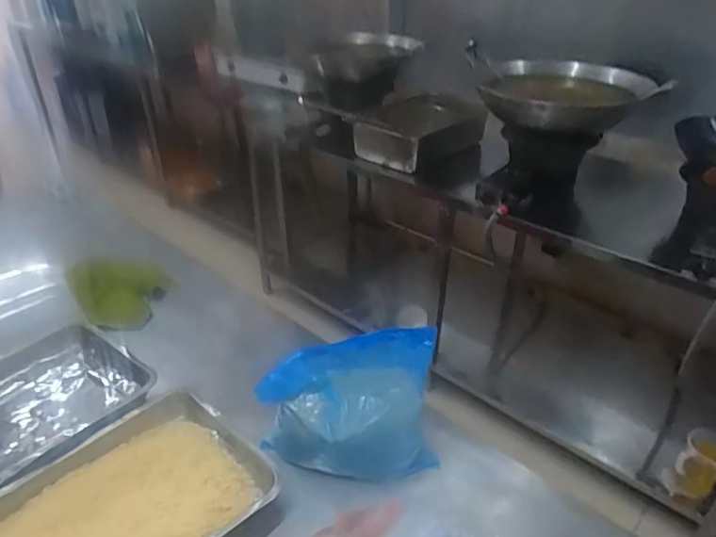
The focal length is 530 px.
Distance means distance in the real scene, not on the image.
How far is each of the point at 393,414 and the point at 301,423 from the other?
0.454ft

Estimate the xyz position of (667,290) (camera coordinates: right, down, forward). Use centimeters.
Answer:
(119.9, 8.6, 206.3)

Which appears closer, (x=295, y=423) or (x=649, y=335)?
(x=295, y=423)

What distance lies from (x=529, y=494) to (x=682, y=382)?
1.59 meters

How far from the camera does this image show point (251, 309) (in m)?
1.21

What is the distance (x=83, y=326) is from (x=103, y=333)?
50 millimetres

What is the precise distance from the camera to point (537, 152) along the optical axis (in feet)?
5.41

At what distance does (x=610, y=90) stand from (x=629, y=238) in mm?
706

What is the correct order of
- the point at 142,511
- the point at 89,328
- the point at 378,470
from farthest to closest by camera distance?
the point at 89,328 → the point at 378,470 → the point at 142,511

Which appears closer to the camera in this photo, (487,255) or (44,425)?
(44,425)

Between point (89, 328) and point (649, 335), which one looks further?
point (649, 335)

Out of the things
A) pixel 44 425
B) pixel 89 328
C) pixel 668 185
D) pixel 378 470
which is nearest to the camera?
pixel 378 470

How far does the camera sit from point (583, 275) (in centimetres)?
226.5

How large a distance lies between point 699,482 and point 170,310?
60.01 inches

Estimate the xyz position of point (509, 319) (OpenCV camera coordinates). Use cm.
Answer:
(68.4, 23.2, 240.8)

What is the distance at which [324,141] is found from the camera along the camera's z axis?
6.774ft

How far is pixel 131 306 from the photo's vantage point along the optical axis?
1.20 m

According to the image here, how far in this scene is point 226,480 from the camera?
767mm

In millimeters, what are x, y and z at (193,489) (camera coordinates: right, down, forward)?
(-232, 312, 753)

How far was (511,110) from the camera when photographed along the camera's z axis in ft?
5.57

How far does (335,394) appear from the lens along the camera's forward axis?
2.557ft

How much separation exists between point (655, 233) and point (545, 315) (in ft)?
1.80

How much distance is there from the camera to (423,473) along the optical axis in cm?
80.8
